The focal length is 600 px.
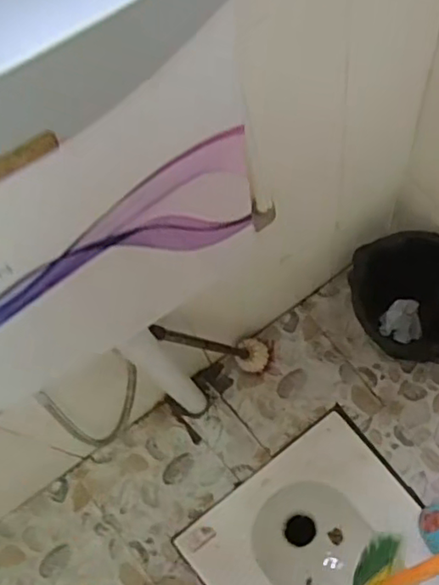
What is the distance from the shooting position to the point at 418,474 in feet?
3.77

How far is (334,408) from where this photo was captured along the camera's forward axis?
48.43 inches

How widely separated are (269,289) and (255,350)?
0.13m

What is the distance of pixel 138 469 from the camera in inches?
48.51

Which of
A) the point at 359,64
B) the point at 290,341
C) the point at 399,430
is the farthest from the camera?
the point at 290,341

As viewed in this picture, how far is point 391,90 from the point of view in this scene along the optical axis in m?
0.94

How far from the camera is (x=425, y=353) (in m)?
1.06

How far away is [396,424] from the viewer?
119.9cm

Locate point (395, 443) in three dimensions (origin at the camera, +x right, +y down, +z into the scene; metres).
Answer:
(0.367, 0.315, 1.186)

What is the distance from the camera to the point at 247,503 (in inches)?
46.02

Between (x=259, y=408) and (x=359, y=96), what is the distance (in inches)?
24.63

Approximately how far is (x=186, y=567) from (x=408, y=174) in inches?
33.72

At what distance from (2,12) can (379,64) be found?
0.59 m

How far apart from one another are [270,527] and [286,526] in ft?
0.13

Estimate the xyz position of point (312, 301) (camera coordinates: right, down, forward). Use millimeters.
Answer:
(207, 26, 1322)

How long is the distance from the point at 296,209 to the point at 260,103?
0.23 m

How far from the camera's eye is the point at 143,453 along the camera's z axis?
124.4cm

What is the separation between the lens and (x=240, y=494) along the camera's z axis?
1.17 metres

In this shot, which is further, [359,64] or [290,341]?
[290,341]

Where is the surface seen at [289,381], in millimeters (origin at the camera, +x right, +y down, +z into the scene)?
(150, 192, 1256)

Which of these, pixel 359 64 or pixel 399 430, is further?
pixel 399 430

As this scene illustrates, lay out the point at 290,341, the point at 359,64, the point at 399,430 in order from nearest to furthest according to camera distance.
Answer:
the point at 359,64 → the point at 399,430 → the point at 290,341
